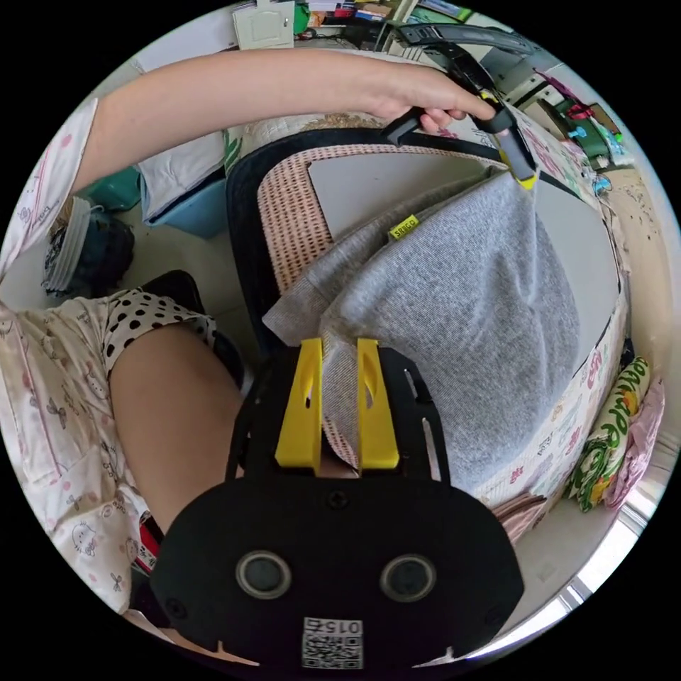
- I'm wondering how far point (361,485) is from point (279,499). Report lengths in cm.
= 2.3
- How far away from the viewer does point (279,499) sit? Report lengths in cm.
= 4.4
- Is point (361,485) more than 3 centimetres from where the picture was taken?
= Yep
